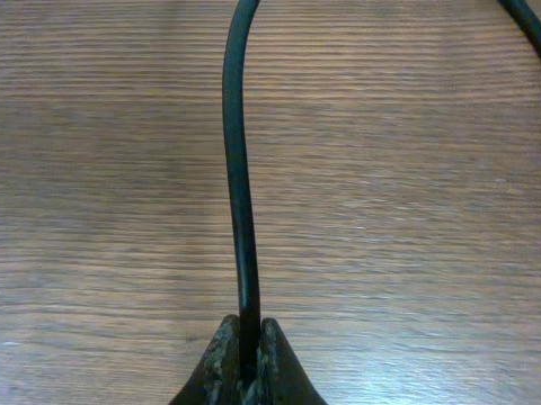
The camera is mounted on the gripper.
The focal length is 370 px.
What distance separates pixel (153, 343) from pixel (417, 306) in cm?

11.1

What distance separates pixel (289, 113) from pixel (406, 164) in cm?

5.4

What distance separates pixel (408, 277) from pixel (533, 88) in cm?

9.7

